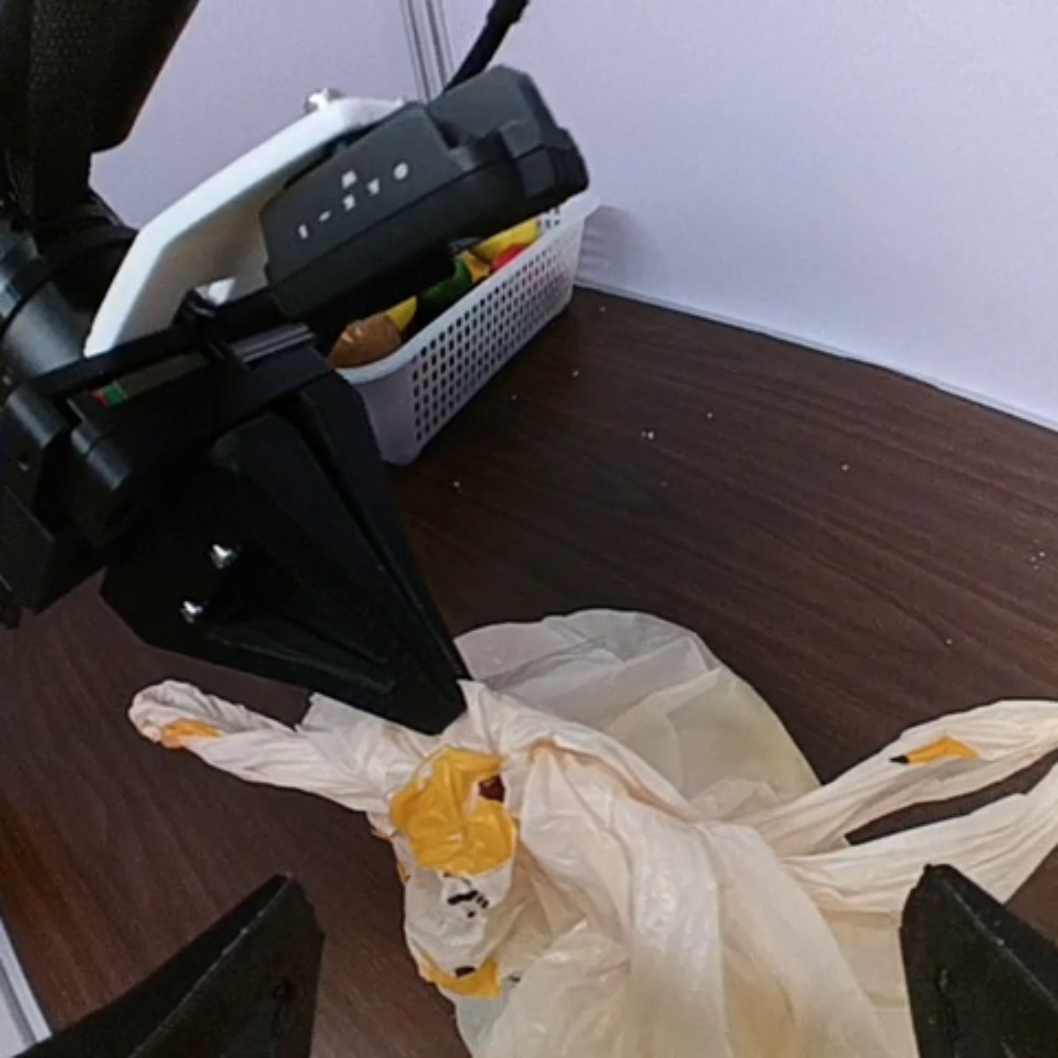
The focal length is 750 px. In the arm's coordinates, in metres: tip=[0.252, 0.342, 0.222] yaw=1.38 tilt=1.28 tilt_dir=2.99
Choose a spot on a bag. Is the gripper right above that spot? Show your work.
Bag: at (631, 871)
Spot straight below the gripper: (641, 993)
Gap right in the image ≈ 0.000 m
Gap up in the image ≈ 0.022 m
Image right, in the arm's axes = (cos(yaw), sin(yaw)) = (cos(1.38), sin(1.38)) = (0.190, 0.982)
Image up, in the arm's axes = (-sin(yaw), cos(yaw)) = (-0.982, 0.190)
Move = gap right · image right + gap up · image up = 0.000 · (0.190, 0.982) + 0.022 · (-0.982, 0.190) = (-0.022, 0.004) m
Target = tip + move = (0.252, 0.342) + (-0.022, 0.004) = (0.230, 0.346) m
Distance to move = √((-0.022)² + 0.004²) = 0.022 m
Lined up (within 0.02 m)? 0.022 ≥ 0.02, so no
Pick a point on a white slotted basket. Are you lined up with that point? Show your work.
White slotted basket: at (422, 384)
Spot straight below the gripper: (641, 993)
Gap right in the image ≈ -0.142 m
Gap up in the image ≈ 0.403 m
Image right, in the arm's axes = (cos(yaw), sin(yaw)) = (cos(1.38), sin(1.38)) = (0.190, 0.982)
Image up, in the arm's axes = (-sin(yaw), cos(yaw)) = (-0.982, 0.190)
Move = gap right · image right + gap up · image up = -0.142 · (0.190, 0.982) + 0.403 · (-0.982, 0.190) = (-0.423, -0.063) m
Target = tip + move = (0.252, 0.342) + (-0.423, -0.063) = (-0.171, 0.279) m
Distance to move = √((-0.423)² + (-0.063)²) = 0.428 m
Lined up (within 0.02 m)? 0.428 ≥ 0.02, so no
